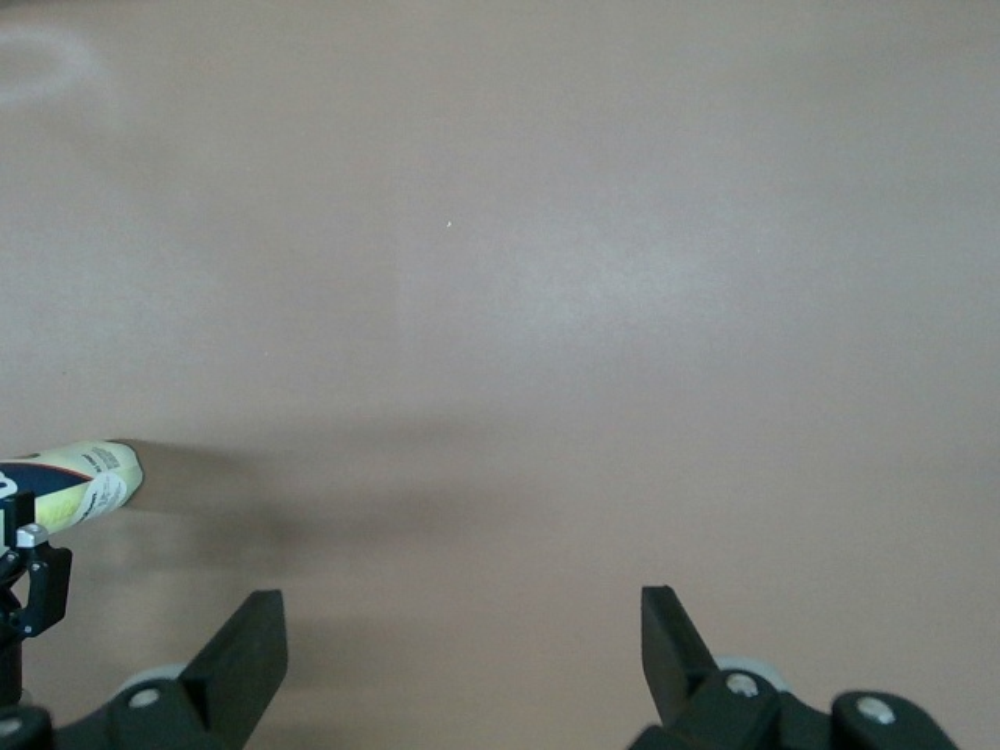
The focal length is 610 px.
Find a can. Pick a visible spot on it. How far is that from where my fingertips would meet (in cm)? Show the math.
Where the fingertips would meet: pixel (464, 597), depth ~ 16.4 cm
Can: pixel (85, 480), depth ~ 53.2 cm
Forward = object depth - fingertip depth = 53.2 - 16.4 = 36.8 cm
Right of the fingertips ~ -36.1 cm
Down from the fingertips ~ 3.2 cm
Total distance = sqrt(forward**2 + right**2 + down**2) = sqrt(36.8**2 + (-36.1)**2 + 3.2**2) = 51.6 cm
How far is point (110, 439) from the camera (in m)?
0.620
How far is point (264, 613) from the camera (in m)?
0.137
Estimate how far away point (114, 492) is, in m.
0.575
